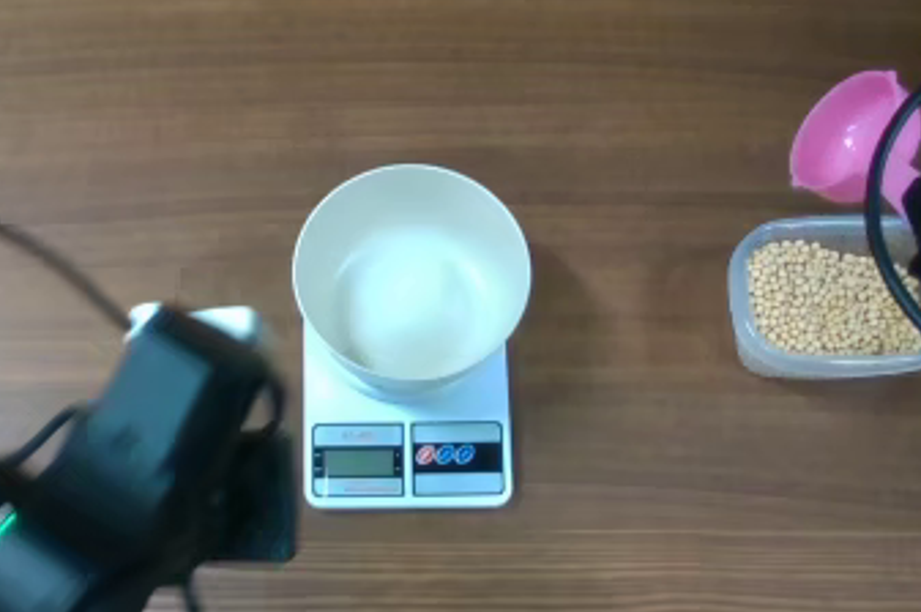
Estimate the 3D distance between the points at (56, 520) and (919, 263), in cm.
40.7
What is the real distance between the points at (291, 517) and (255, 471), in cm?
2.9
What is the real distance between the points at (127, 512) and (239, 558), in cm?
13.0
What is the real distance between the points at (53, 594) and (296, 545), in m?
0.19
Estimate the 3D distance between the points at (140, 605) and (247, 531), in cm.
13.1
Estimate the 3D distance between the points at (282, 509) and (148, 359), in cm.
14.7
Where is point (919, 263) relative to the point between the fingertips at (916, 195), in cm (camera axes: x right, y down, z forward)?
-3.3, 4.7, -7.5
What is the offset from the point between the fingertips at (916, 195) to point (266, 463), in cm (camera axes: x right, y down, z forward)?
-33.9, 14.0, -3.4
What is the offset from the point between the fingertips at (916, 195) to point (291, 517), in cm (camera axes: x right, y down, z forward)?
-32.7, 16.8, -3.4
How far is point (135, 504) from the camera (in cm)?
50.8
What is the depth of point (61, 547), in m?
0.46
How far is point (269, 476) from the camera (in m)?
0.62
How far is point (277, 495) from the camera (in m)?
0.62
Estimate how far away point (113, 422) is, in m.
0.51
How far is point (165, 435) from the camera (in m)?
0.50
